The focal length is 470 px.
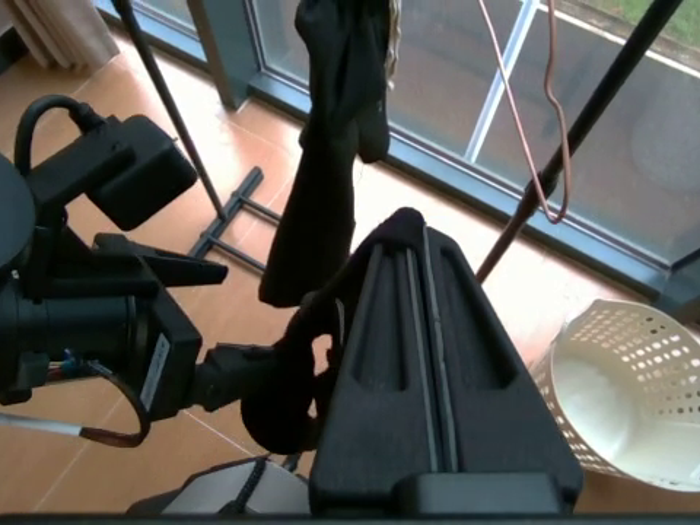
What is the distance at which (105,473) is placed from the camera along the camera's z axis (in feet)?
4.191

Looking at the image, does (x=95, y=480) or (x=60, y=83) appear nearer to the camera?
(x=95, y=480)

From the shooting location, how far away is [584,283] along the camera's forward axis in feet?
4.828

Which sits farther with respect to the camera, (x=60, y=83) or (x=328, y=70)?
(x=60, y=83)

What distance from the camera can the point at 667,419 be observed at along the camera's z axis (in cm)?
118.7

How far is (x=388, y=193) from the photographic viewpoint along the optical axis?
1594 millimetres

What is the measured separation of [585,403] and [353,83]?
1.260m

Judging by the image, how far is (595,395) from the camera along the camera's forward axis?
1337 millimetres

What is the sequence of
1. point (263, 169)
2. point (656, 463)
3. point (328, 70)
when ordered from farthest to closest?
point (263, 169) → point (656, 463) → point (328, 70)

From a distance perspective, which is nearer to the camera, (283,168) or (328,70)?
(328,70)

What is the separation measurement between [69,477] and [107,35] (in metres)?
1.470

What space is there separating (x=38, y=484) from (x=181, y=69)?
1434mm

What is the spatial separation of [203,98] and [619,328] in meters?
1.579

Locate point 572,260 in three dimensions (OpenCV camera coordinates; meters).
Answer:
(0.733, -0.007, 1.503)

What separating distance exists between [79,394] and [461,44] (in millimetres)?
1420

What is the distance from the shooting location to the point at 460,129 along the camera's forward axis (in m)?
1.508

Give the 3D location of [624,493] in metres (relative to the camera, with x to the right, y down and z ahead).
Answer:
(0.756, 0.636, 1.232)

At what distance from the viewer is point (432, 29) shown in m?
1.262

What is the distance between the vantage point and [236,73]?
64.13 inches

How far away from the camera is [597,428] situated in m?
1.303

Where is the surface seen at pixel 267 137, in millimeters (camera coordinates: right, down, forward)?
(-287, -441, 1691)

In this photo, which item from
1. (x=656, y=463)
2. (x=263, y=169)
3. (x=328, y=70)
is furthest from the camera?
(x=263, y=169)

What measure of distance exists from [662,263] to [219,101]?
1.629m
